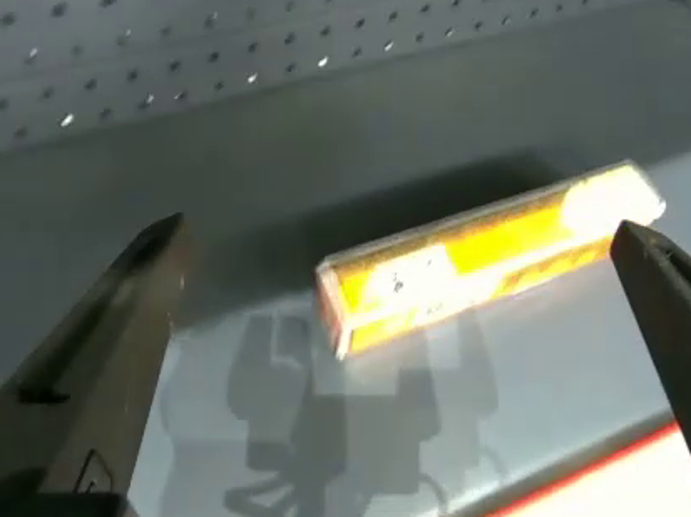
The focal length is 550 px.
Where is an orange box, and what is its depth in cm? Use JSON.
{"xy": [482, 271], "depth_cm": 27.3}
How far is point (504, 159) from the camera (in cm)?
36.5
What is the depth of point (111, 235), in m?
0.323
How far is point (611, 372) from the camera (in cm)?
28.9
